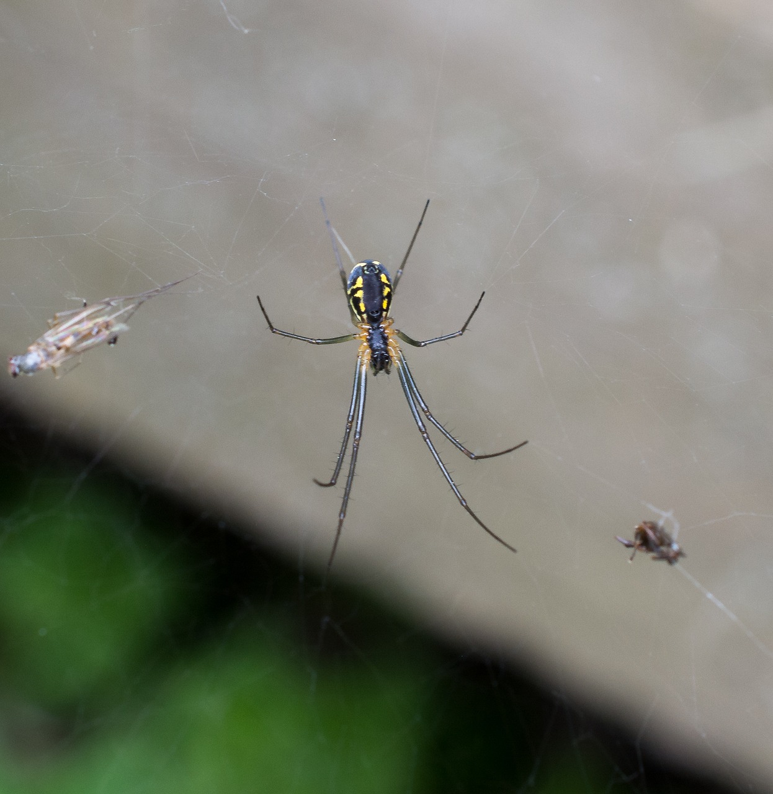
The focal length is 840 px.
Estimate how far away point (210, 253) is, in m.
0.083
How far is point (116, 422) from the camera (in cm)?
10.9
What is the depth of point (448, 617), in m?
0.109
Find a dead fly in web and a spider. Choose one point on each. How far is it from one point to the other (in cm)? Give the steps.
Dead fly in web: at (81, 332), depth: about 7.6 cm
Spider: at (381, 357), depth: about 9.1 cm
Difference across the image: about 2.7 cm
Depth difference = 9.1 - 7.6 = 1.5 cm
Distance = sqrt(difference across the image^2 + depth difference^2) = sqrt(2.7^2 + 1.5^2) = 3.1 cm
